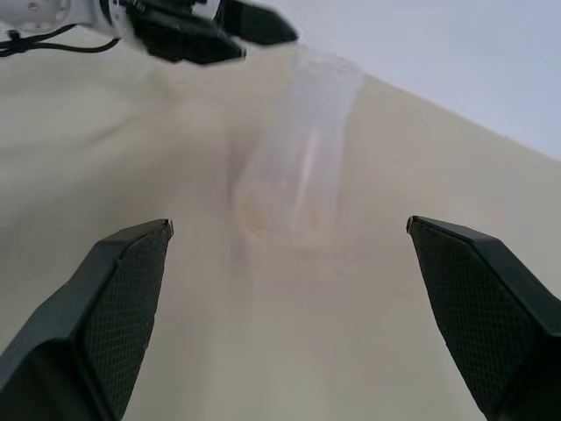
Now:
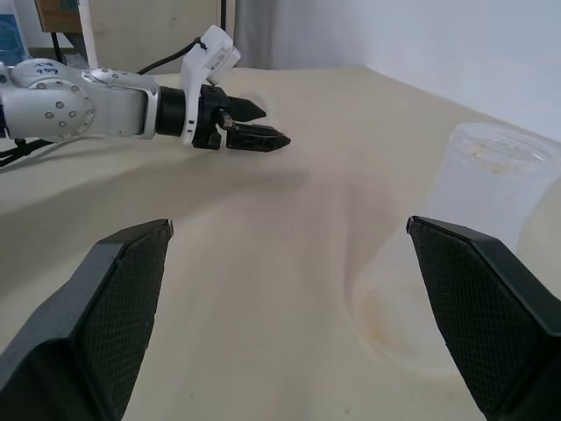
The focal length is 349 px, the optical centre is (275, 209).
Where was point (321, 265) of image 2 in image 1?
[199, 192]
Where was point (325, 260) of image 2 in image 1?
[202, 189]
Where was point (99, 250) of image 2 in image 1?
on the gripper
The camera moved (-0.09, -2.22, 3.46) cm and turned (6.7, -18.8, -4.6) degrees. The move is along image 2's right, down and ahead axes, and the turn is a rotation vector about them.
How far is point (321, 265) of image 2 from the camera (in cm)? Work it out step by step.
In image 1: (199, 192)
Lens distortion: small
With the camera's turn undone = (199, 192) rotated by (-6.7, 18.8, 4.6) degrees = (315, 232)
Disparity in y = 232 - 265 = -33 px
Pixels from centre = 232 - 209 = 23 px
Depth = (focal length · move down - pixels from centre · move ahead) / disparity = (349 · (-2.22) - 23 · 3.46) / (-33) = (-774.78 - 79.58) / (-33) = -854.36 / (-33) = 25.9 cm
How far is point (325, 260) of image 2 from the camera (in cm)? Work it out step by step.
In image 1: (202, 189)
Lens distortion: small
With the camera's turn undone = (202, 189) rotated by (-6.7, 18.8, 4.6) degrees = (318, 229)
Disparity in y = 229 - 260 = -31 px
Pixels from centre = 229 - 209 = 20 px
Depth = (focal length · move down - pixels from centre · move ahead) / disparity = (349 · (-2.22) - 20 · 3.46) / (-31) = (-774.78 - 69.2) / (-31) = -843.98 / (-31) = 27.2 cm
